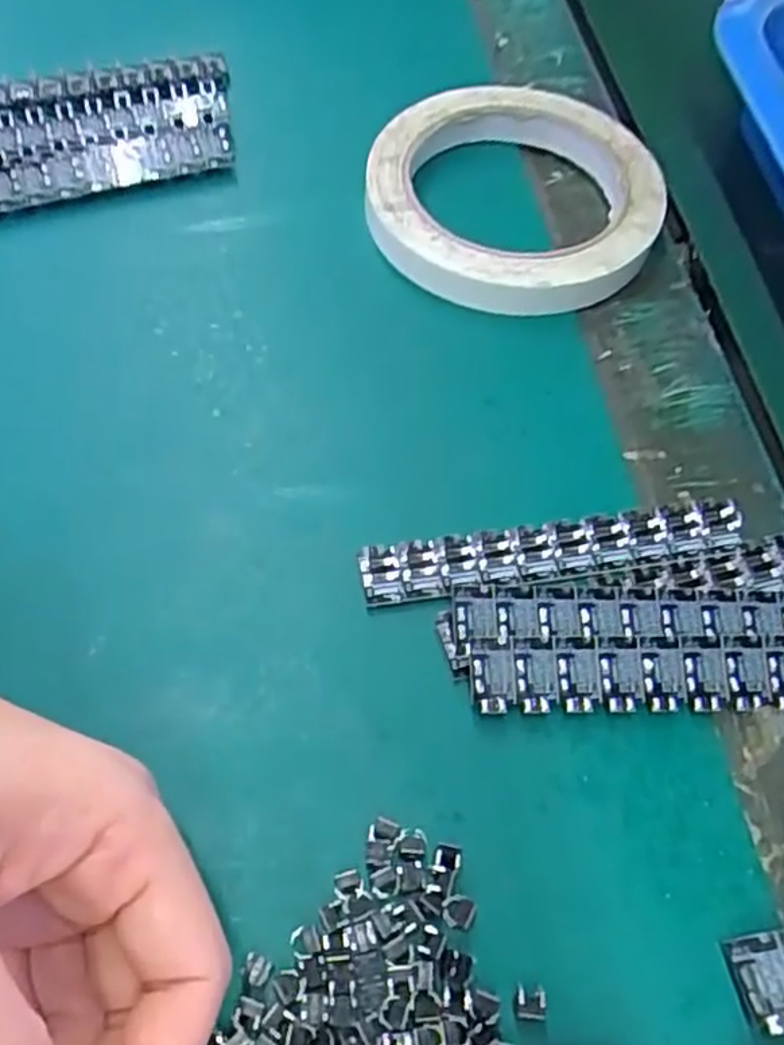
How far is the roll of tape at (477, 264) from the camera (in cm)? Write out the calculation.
Opposite edges: (365, 201), (667, 201)
Real span ≈ 10.8 cm
Apparent span = 667 - 365 = 302 px
Focal length ≈ 820 px
Distance from the camera = focal length · real span / apparent span = 820 · 10.8 / 302 = 29.3 cm
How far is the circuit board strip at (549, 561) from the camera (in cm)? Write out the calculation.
Opposite edges: (361, 578), (741, 527)
Real span ≈ 10.9 cm
Apparent span = √((741 - 361)² + (578 - 527)²) = 383 px
Distance from the camera = focal length · real span / apparent span = 820 · 10.9 / 383 = 23.3 cm
